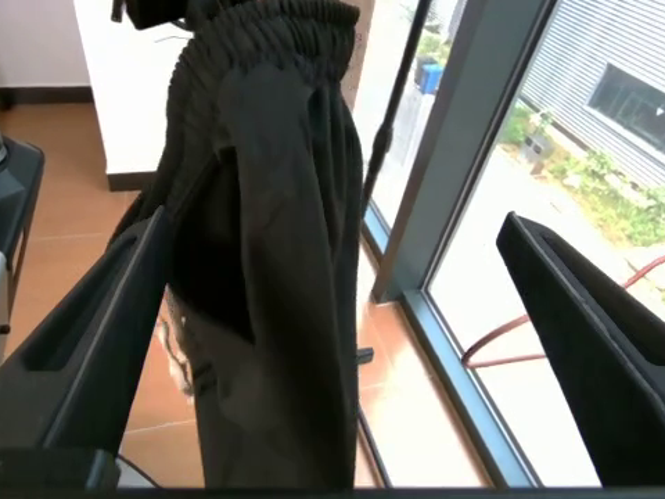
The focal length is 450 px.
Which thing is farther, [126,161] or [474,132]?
[126,161]

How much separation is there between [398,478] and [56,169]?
71.47 inches

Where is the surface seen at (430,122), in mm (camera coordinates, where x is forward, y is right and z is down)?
(1238, 266, -345)

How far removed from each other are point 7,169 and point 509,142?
1.14 metres

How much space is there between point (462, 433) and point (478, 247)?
0.56m

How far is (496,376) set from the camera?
1.36 m

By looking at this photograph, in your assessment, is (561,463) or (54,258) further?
(54,258)

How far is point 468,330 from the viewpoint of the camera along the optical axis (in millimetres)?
1484

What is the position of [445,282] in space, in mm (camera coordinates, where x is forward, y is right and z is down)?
(1589, 394, 114)

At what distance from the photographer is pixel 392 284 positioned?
1.64 metres

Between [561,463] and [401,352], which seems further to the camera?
[401,352]

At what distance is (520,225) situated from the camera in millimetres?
153

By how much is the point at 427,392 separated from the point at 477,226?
0.55 m

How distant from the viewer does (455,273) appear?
1.53m

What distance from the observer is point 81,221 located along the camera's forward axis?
5.525ft

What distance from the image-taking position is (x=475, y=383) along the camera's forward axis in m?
1.42

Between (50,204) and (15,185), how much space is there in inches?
59.76

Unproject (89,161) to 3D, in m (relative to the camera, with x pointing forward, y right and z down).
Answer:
(1.958, -1.099, -0.399)

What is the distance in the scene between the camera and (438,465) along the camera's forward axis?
50.62 inches

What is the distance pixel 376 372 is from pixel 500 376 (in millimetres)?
376

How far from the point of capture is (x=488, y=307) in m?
1.39
